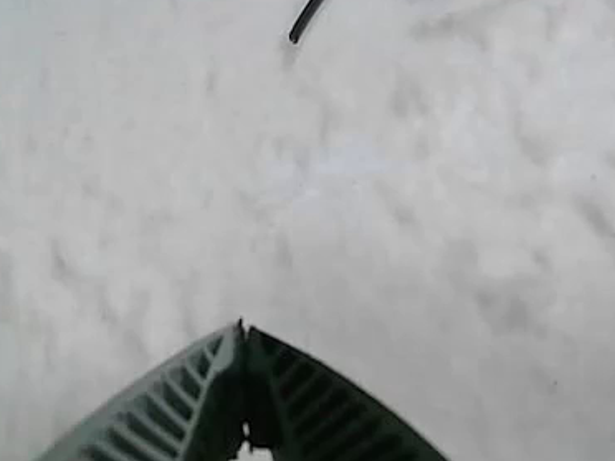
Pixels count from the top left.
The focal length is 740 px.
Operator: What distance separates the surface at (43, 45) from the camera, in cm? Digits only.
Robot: 28.2
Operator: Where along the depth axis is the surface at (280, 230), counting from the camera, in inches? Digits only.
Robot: 8.8
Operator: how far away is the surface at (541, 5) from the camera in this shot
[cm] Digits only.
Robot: 23.0
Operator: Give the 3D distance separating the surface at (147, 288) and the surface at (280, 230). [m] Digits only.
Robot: 0.045
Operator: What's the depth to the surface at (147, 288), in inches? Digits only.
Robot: 9.0
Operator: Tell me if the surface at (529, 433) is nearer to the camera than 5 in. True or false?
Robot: false
